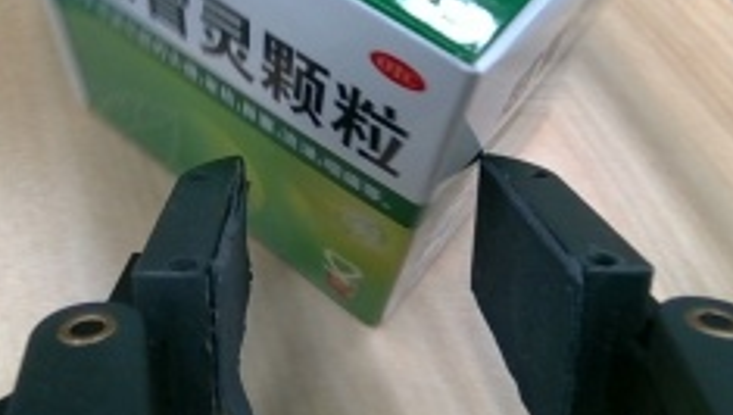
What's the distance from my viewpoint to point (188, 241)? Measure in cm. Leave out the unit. 7.1
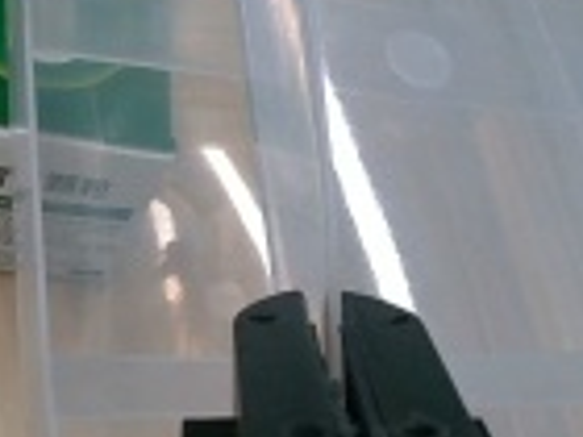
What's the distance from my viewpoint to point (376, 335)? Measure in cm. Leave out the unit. 10.2
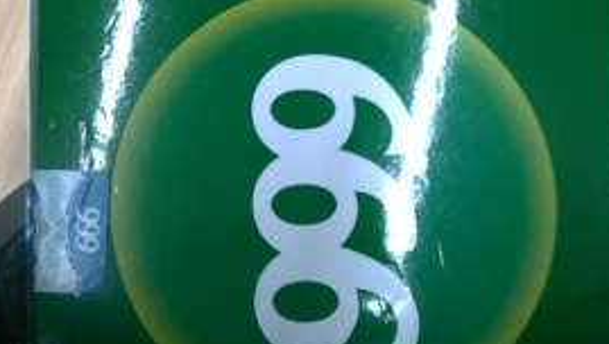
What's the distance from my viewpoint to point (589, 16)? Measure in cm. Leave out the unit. 7.1
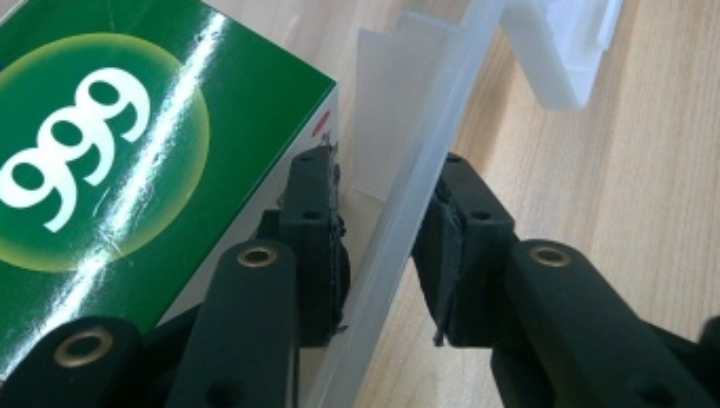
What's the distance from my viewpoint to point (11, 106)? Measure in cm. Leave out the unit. 9.2
